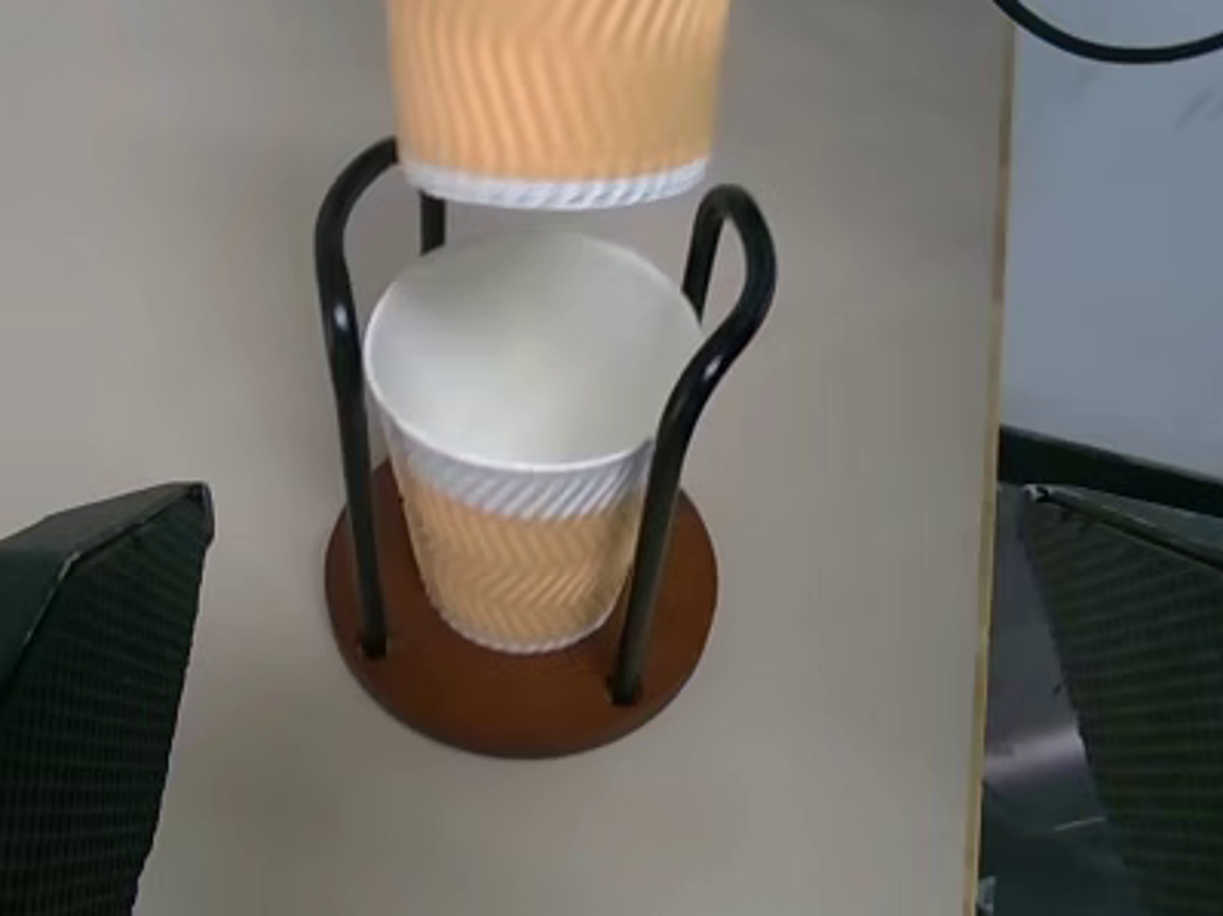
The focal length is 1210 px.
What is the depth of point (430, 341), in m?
0.263
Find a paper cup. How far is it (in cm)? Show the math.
Location: (528, 353)
Edge pixels: (371, 390), (646, 475)
Size in the image = √((646 - 371)² + (475 - 390)²) = 288 px
Actual size ≈ 5.8 cm
Depth = focal length × actual size / size in the image = 1210 × 5.8 / 288 = 24.4 cm
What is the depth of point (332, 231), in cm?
22.8
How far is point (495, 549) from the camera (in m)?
0.261
